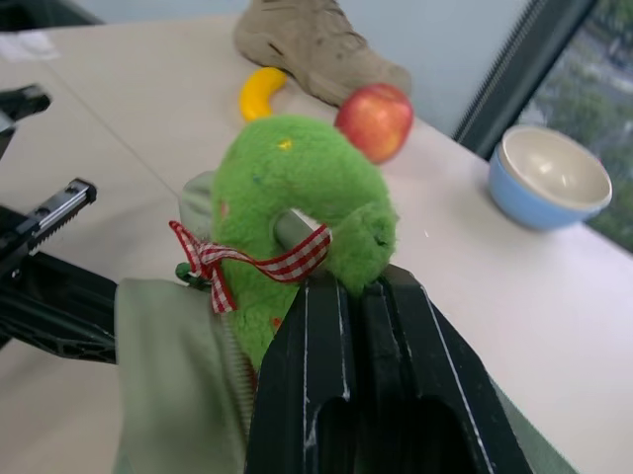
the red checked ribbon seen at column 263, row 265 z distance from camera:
0.097 m.
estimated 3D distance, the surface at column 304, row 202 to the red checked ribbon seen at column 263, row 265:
0.019 m.
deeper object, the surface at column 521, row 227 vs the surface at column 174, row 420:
The surface at column 521, row 227.
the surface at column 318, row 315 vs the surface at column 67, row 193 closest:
The surface at column 318, row 315.
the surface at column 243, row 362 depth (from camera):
0.109 m.
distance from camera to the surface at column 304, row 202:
0.091 m.
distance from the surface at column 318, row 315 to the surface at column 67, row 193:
0.185 m.
